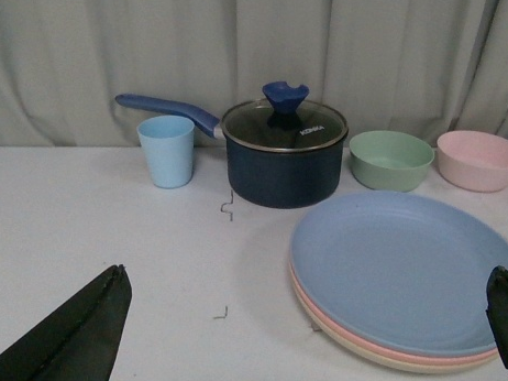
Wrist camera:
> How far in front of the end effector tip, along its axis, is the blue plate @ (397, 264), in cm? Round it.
About 28 cm.
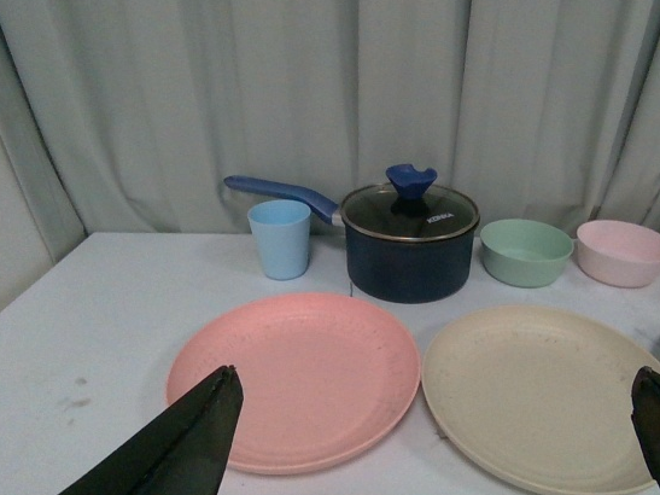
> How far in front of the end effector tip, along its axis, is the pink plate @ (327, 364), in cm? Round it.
About 30 cm.
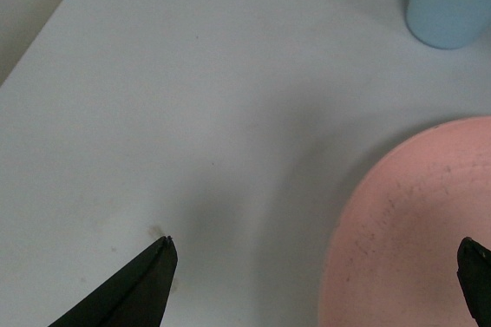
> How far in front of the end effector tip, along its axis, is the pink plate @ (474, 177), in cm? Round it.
About 10 cm.
